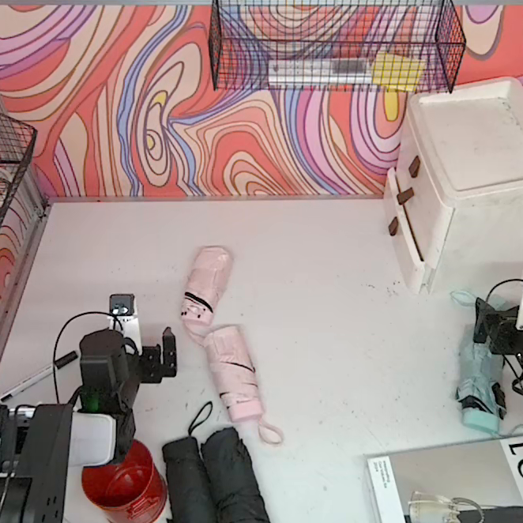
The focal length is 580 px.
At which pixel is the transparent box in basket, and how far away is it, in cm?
(336, 71), 83.8 cm
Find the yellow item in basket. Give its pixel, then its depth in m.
(389, 66), 0.920 m
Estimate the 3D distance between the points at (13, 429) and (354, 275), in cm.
70.2
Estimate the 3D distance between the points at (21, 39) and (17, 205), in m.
0.36
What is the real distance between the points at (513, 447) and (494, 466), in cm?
4.7
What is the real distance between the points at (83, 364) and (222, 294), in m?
0.38
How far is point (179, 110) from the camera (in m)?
1.11
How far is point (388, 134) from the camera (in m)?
1.16
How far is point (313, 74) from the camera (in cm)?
83.8
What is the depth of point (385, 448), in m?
0.89
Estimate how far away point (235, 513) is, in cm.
79.2
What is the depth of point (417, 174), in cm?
100.2
